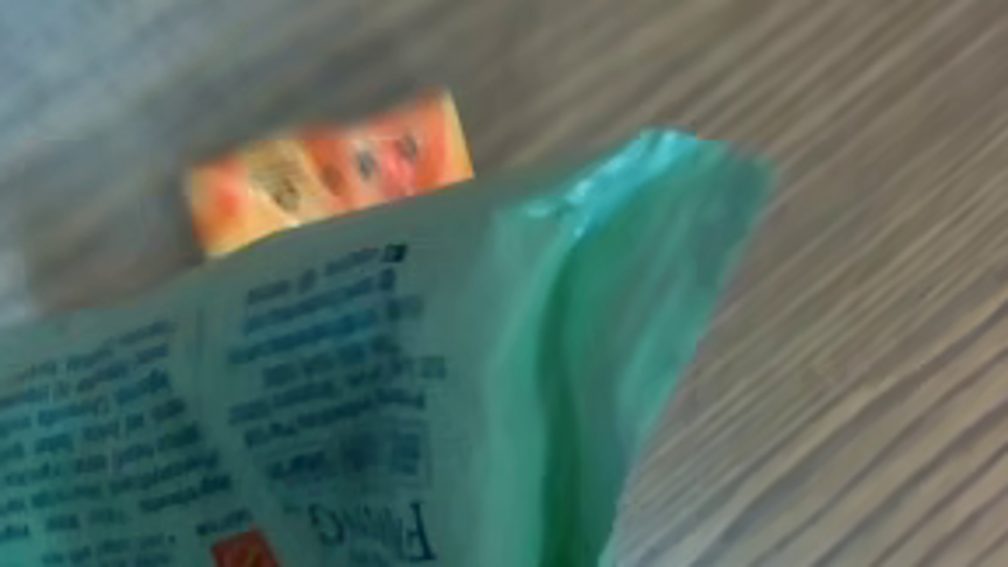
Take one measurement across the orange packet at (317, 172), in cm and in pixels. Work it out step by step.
True size ≈ 5.5 cm
Edges: (189, 210), (461, 130)
Size in pixels = √((461 - 189)² + (210 - 130)²) = 284 px
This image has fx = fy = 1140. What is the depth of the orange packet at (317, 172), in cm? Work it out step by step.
Depth = focal length · true size / size in pixels = 1140 · 5.5 / 284 = 22.1 cm
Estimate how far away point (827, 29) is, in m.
0.262
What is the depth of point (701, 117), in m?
0.257
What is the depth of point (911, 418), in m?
0.283
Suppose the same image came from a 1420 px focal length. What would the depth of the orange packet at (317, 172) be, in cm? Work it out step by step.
Depth = focal length · true size / size in pixels = 1420 · 5.5 / 284 = 27.5 cm
